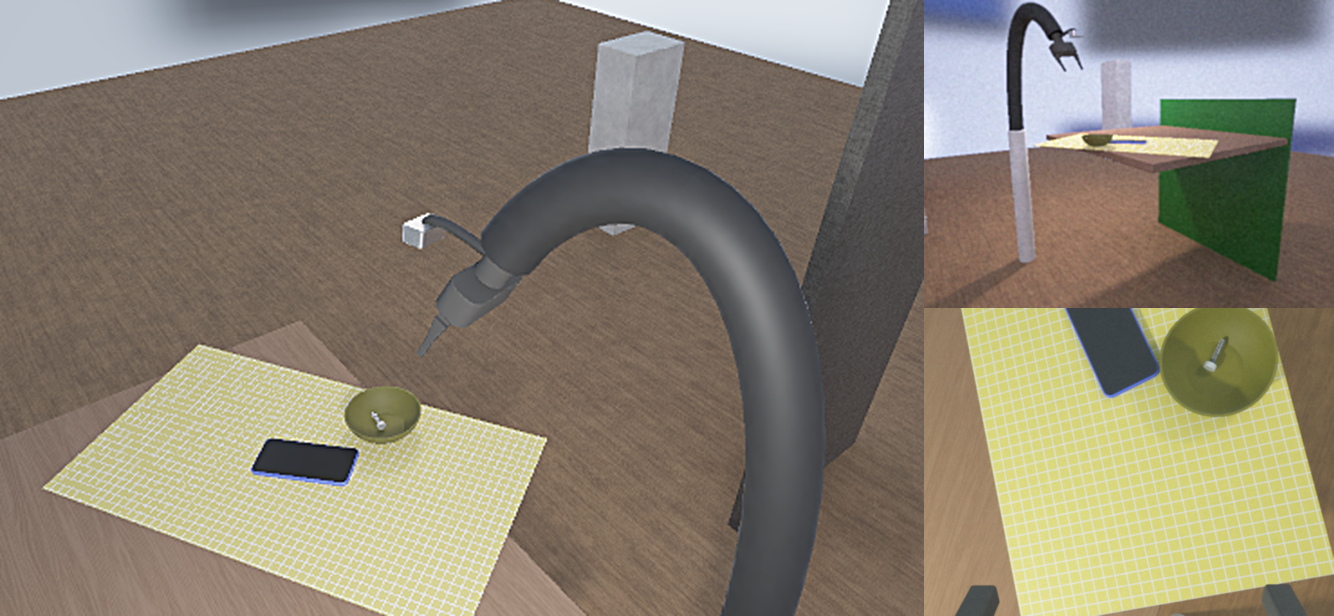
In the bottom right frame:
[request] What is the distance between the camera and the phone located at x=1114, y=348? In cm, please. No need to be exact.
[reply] 43cm
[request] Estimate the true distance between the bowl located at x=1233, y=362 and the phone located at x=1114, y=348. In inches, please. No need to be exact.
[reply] 6in
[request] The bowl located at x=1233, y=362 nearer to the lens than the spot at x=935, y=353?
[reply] Yes
